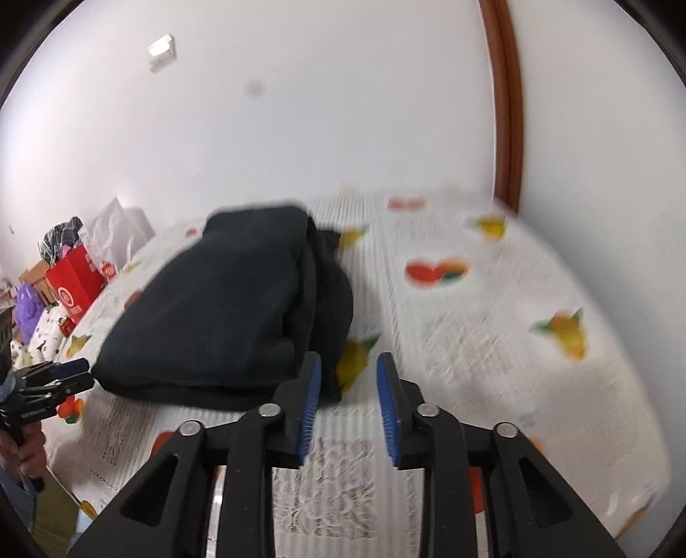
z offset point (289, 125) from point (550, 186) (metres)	0.116
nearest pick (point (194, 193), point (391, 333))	point (391, 333)
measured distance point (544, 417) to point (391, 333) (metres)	0.165
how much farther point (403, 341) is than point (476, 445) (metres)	0.176
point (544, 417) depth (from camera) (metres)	0.147
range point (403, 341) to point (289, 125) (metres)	0.511
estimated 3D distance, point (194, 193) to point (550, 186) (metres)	0.831
